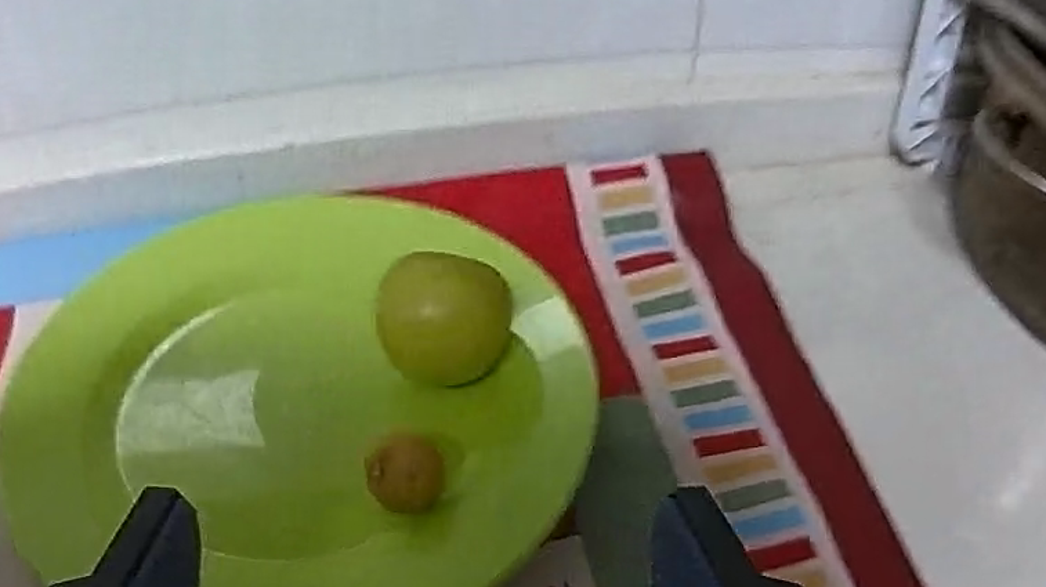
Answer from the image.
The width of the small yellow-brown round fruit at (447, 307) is 4.8 centimetres.
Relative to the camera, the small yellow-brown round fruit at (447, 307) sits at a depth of 29.5 centimetres.
